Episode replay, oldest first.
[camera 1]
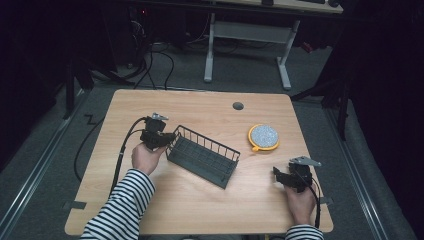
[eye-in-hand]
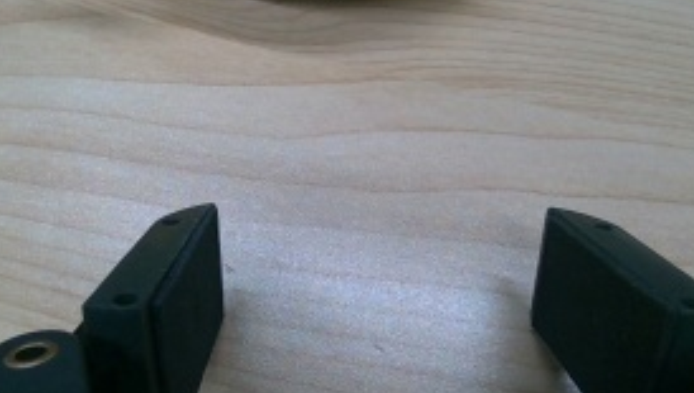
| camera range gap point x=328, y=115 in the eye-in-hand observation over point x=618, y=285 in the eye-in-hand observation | 6 cm. |
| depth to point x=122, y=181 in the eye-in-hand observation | 12 cm. |
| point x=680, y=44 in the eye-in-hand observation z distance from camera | 15 cm. |
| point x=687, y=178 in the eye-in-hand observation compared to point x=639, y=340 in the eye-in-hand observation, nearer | Point x=639, y=340 in the eye-in-hand observation. |
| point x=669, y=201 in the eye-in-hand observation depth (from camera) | 12 cm. |
